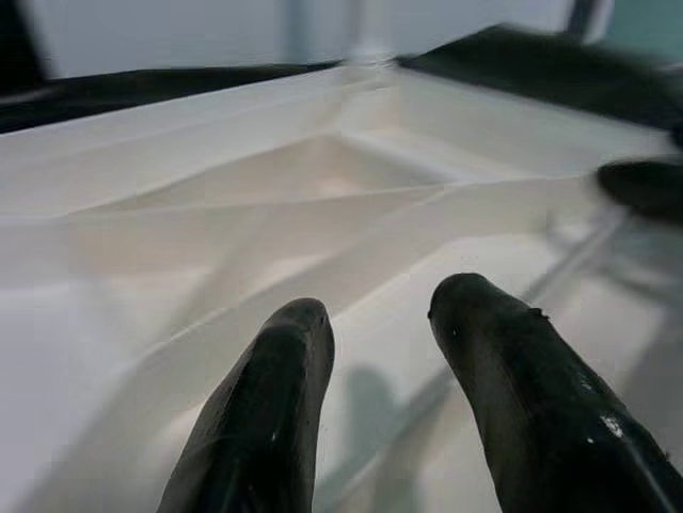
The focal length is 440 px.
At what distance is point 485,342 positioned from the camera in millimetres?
76

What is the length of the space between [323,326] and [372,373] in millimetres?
75

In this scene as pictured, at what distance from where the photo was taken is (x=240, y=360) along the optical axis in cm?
8.5

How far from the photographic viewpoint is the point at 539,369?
65mm

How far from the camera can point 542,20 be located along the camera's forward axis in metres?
0.857

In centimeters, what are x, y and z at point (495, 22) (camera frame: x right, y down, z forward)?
(28.6, -44.4, 82.6)

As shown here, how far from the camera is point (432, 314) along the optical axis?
104mm

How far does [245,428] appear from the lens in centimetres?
5.9

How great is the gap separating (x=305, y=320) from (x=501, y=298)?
0.038 meters

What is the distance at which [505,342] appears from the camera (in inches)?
2.80

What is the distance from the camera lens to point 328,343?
0.096 m

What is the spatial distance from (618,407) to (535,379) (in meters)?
0.011

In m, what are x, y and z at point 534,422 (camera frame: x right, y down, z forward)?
(0.027, 0.024, 0.061)

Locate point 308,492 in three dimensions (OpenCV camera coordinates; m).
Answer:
(-0.006, 0.038, 0.069)

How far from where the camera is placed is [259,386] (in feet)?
0.211

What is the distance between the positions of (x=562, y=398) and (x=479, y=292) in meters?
0.031

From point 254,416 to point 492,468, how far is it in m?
0.040
